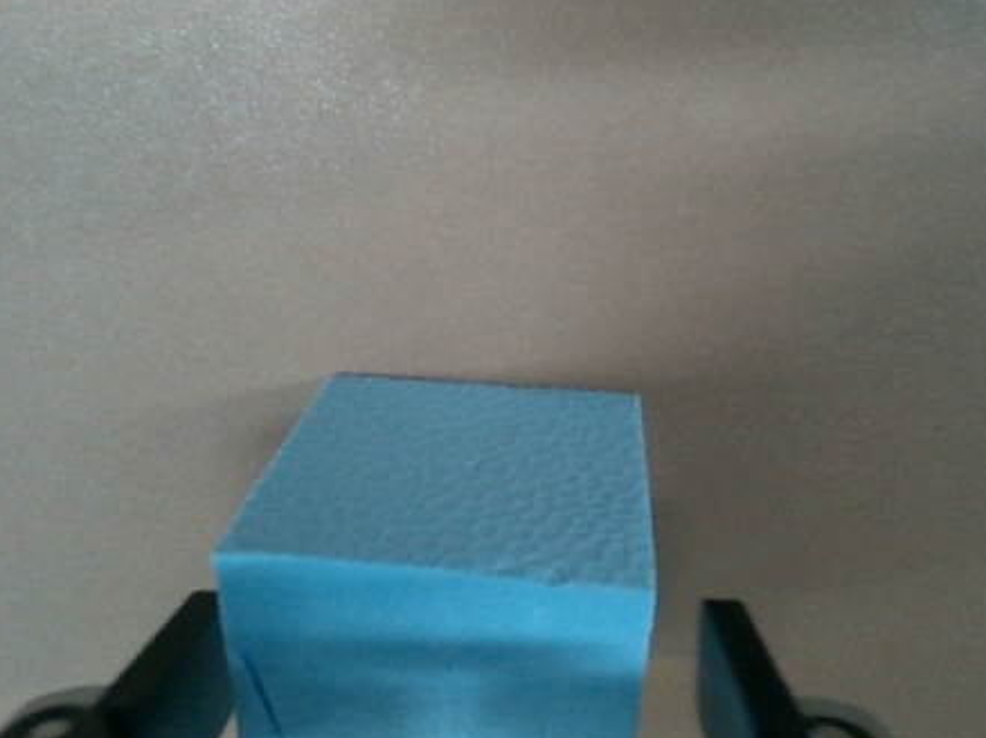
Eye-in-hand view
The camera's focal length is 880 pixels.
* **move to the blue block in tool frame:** left 0 cm / up 4 cm / back 5 cm
